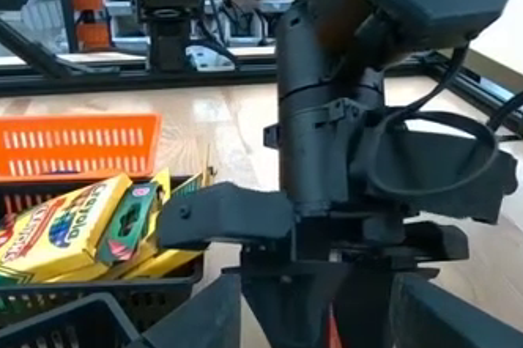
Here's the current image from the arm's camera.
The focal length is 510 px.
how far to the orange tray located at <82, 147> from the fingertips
0.381 m
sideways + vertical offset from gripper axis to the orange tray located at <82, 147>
left by 0.171 m and down by 0.050 m
